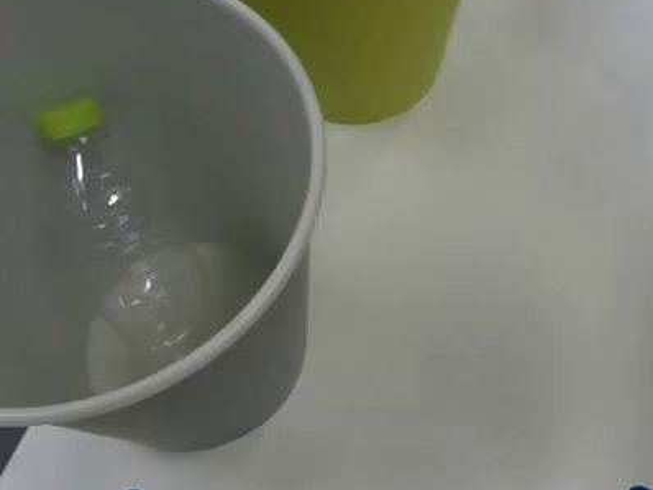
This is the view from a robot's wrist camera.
If air were blown at the lime-green cap at (x=82, y=115) from the photo's middle outward, which way would the lime-green cap at (x=82, y=115) be pushed, right or left?
left
With 12 o'clock as straight ahead, which is closer to the direction of the bottle at (x=146, y=279) for a viewer in front of the camera looking back at it: 9 o'clock or 3 o'clock?
3 o'clock
